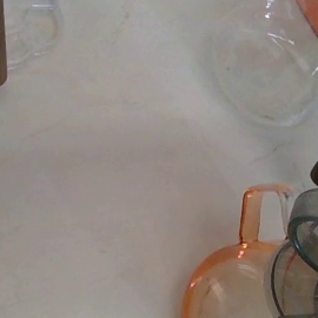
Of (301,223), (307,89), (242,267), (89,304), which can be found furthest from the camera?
(307,89)

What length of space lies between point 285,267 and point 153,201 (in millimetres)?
115

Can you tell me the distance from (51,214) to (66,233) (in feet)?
0.049

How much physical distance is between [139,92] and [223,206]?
0.335 feet

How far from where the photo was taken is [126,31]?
0.363 m

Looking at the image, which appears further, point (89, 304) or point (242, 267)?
point (242, 267)

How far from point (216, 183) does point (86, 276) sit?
0.389ft

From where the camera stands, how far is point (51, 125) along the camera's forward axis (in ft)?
0.998

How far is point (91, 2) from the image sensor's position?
14.22 inches

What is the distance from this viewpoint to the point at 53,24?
339 millimetres

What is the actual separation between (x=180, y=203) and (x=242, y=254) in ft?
0.173

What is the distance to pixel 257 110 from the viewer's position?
0.382 metres

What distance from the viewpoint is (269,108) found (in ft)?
1.272

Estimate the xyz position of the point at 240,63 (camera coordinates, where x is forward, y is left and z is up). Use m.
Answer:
(0.396, -0.066, 0.078)

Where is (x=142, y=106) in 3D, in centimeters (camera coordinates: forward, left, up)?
(34.0, 1.2, 3.7)

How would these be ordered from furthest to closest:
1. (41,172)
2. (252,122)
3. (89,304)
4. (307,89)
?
(307,89)
(252,122)
(41,172)
(89,304)

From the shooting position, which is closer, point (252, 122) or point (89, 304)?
point (89, 304)

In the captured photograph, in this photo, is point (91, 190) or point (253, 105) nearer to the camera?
point (91, 190)

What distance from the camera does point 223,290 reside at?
304mm

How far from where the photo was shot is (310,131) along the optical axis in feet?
1.297

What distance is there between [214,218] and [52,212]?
11.3cm

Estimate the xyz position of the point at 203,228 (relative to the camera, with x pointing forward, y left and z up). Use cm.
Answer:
(31.7, -2.9, -4.8)

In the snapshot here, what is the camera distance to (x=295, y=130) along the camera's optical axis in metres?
0.389
